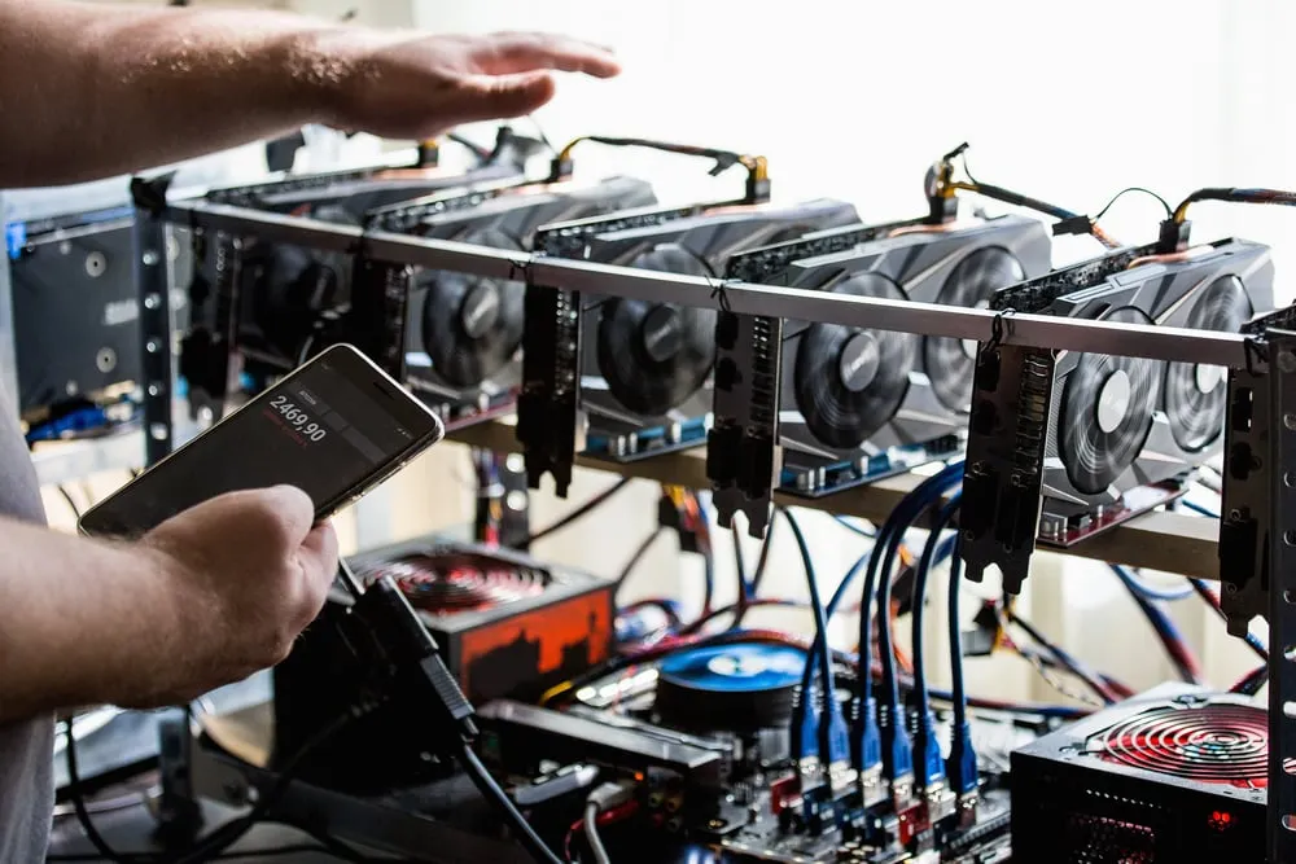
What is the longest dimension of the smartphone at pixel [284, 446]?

roughly 0.15m

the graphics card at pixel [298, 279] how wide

roughly 0.14m

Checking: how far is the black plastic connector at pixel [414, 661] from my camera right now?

roughly 1.27m

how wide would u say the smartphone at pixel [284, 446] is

roughly 0.06m

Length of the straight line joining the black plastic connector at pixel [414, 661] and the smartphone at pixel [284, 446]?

roughly 0.16m

